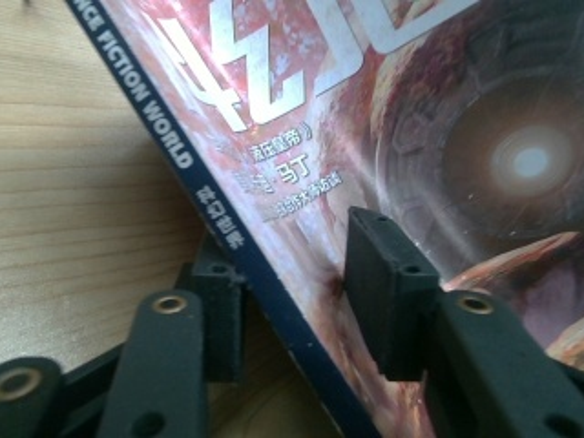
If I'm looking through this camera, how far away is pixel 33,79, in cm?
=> 14 centimeters.
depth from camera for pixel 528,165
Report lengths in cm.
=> 13 centimeters.
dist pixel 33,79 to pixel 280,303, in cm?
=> 13 centimeters.
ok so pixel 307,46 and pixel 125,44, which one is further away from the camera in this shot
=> Pixel 307,46.
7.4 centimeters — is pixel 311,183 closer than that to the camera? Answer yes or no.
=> No.
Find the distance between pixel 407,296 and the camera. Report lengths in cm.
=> 7 centimeters.
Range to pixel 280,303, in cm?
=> 8 centimeters.
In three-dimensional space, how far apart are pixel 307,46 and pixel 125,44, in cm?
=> 6 centimeters.
